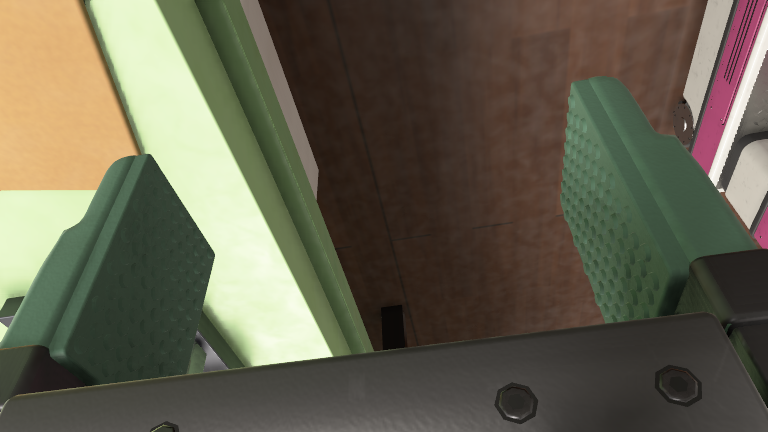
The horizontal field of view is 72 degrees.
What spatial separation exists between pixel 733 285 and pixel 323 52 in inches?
48.36

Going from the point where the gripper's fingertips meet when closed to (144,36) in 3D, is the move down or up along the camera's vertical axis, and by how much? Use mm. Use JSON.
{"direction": "up", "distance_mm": 107}

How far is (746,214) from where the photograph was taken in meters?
1.136

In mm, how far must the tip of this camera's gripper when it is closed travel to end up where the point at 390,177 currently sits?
1380

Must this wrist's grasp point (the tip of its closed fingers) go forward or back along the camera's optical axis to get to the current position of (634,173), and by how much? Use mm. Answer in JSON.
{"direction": "back", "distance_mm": 40}

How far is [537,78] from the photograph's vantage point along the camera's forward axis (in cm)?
129.4

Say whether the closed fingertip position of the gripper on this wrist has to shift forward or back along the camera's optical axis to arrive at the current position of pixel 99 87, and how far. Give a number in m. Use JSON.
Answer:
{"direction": "forward", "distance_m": 0.227}

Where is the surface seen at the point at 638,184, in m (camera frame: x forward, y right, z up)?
(0.089, 0.043, 0.005)

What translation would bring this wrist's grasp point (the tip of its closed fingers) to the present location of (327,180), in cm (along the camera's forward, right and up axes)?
(137.4, -15.7, 9.2)

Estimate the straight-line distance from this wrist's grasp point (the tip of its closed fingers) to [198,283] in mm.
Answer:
51

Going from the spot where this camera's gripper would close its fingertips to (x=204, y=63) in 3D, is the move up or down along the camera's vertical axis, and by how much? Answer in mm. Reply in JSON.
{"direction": "up", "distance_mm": 102}

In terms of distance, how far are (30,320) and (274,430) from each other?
0.056 meters

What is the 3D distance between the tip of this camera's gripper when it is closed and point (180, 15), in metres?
0.292

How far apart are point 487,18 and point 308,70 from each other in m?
0.427

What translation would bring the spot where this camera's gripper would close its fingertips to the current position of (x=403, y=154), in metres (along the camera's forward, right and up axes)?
(1.317, 0.057, 0.159)

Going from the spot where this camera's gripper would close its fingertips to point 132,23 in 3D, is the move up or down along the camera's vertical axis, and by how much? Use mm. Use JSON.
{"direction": "up", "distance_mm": 113}

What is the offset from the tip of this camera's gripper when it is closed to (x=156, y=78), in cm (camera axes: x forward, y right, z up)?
(23.3, -15.3, 8.5)

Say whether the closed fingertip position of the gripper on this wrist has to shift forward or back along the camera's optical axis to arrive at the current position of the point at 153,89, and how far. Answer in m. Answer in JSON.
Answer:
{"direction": "forward", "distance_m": 0.239}

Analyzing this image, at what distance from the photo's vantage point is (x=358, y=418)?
6.3 centimetres

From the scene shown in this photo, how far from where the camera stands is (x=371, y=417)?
0.204 ft
